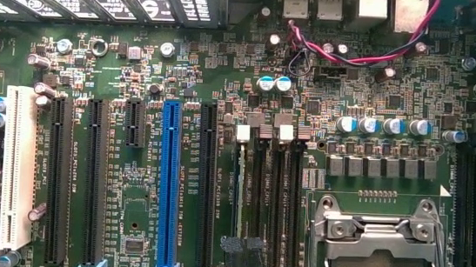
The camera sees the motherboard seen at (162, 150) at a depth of 7.3 inches.
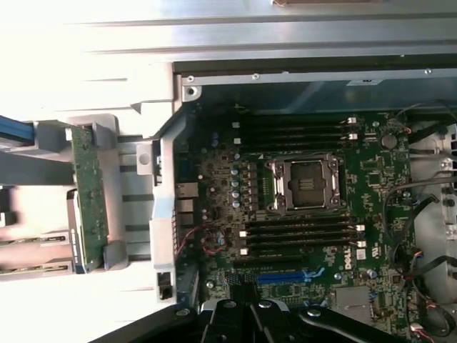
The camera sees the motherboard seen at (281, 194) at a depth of 14.1 inches.
